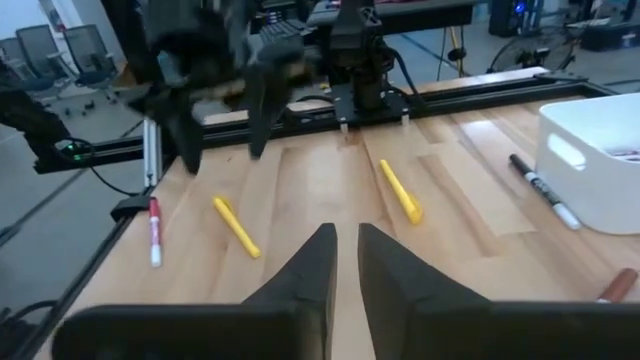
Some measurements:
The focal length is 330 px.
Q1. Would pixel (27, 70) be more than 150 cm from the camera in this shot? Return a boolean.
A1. true

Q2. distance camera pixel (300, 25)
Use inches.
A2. 41.5 in, roughly.

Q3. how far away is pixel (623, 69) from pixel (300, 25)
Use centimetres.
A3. Best guess: 326.6 cm.

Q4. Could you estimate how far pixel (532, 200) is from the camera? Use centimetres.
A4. Its depth is about 35.5 cm.

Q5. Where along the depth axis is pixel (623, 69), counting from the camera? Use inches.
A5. It's about 110.7 in away.

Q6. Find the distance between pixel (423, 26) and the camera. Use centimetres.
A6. Roughly 82.4 cm.

